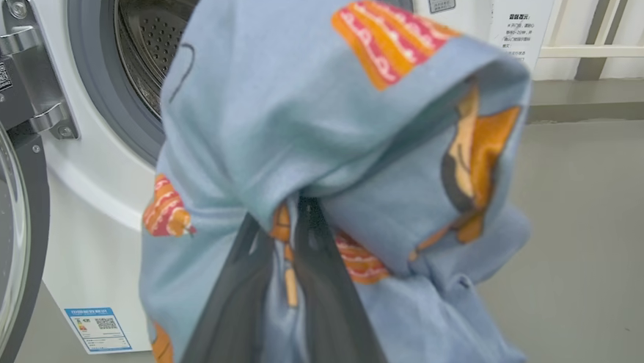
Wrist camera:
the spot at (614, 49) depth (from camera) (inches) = 51.9
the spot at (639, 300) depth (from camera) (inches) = 26.3
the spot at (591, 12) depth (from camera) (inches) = 49.5
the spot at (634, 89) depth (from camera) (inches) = 53.3
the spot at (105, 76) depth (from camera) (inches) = 12.3
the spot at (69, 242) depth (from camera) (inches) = 15.6
